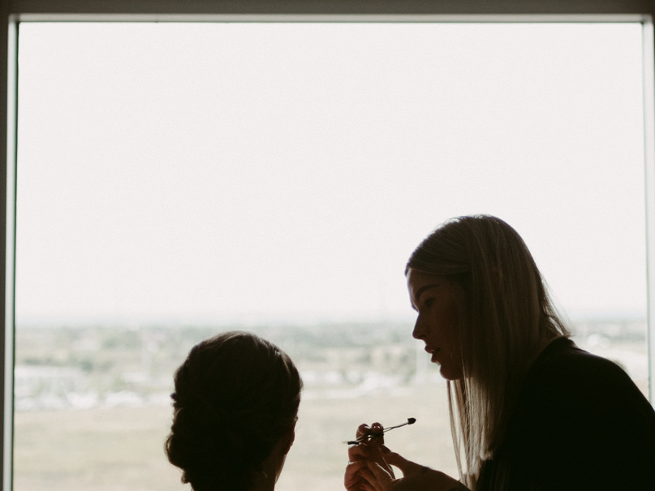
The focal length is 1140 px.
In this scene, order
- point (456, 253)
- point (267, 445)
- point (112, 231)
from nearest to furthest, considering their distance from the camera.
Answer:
point (267, 445) < point (456, 253) < point (112, 231)

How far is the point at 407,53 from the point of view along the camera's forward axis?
3255mm

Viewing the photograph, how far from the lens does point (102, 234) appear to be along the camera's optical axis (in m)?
3.22

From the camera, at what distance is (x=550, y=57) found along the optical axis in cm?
327

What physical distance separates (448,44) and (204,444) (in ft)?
6.58

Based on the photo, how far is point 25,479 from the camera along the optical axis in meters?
3.23

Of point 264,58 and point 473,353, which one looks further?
point 264,58

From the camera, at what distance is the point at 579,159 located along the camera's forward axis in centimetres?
327

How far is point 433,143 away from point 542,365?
1455mm

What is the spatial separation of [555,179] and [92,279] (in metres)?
1.35

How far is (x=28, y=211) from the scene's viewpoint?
3226mm

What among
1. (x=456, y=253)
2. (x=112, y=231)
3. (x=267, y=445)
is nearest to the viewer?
(x=267, y=445)

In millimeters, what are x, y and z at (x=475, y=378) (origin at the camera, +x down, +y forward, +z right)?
(228, 1980, 254)

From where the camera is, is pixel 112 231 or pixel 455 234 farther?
pixel 112 231

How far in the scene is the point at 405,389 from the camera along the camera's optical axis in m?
3.24

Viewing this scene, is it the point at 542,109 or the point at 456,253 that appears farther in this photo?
the point at 542,109

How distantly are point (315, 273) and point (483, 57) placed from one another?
0.79 meters

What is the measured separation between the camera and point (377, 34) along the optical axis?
10.7 feet

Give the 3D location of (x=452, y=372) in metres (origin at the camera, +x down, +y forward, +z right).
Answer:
(0.23, 2.08, 0.23)

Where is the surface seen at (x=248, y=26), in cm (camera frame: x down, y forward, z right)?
(-63, 325, -23)

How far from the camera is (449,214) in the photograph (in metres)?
3.24

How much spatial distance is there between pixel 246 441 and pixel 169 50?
195 cm

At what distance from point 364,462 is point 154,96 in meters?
1.55
